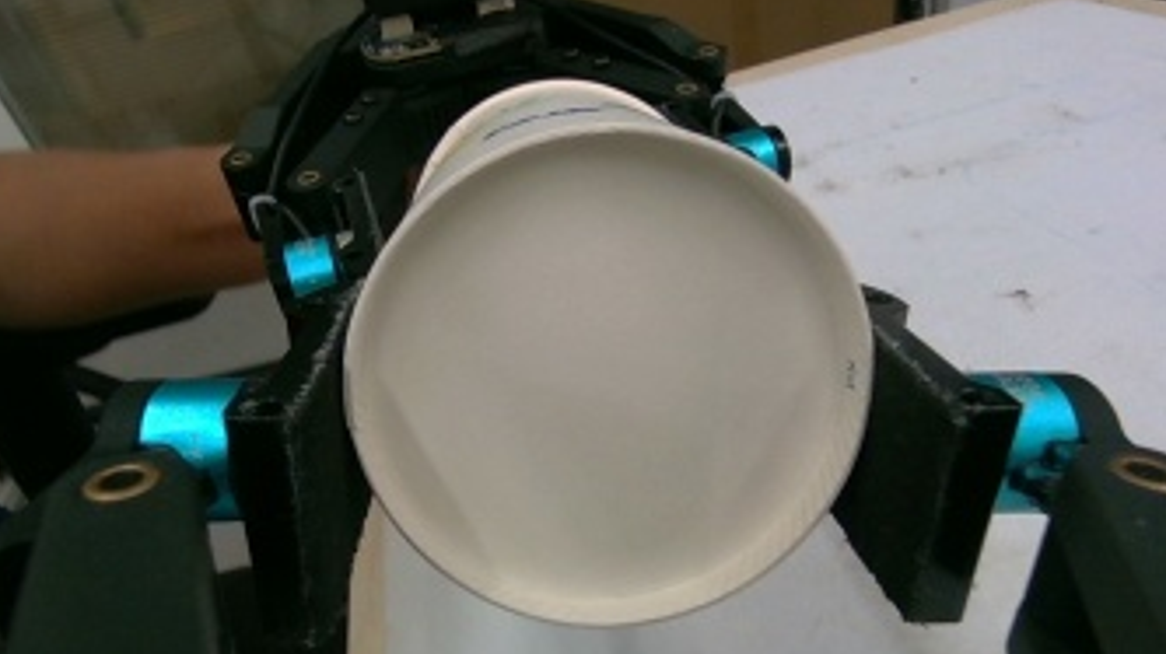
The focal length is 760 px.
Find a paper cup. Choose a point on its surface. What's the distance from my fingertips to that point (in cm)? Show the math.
Where the fingertips would meet: pixel (587, 421), depth ≈ 11.2 cm
Paper cup: pixel (607, 358), depth ≈ 8.1 cm
Forward = object depth - fingertip depth = 8.1 - 11.2 = -3.1 cm
Right of the fingertips ≈ 0.0 cm
Down from the fingertips ≈ -0.8 cm
Distance = sqrt(forward^2 + right^2 + down^2) = sqrt((-3.1)^2 + 0.0^2 + (-0.8)^2) = 3.2 cm
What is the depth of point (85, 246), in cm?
35.1
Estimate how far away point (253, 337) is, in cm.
163.2
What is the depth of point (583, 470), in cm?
8.6
